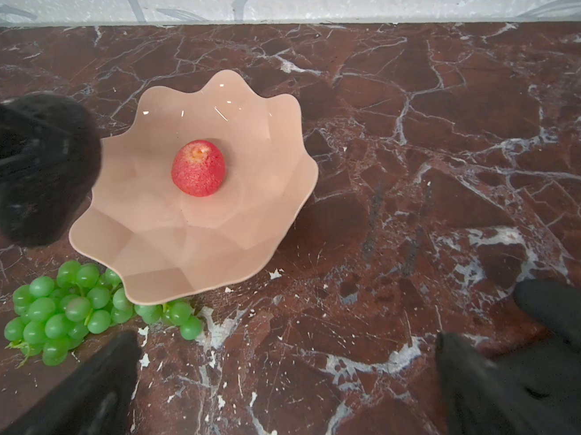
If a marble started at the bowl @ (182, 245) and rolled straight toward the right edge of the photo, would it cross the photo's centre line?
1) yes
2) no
1
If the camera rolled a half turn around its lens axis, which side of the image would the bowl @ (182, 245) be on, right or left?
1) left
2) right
2
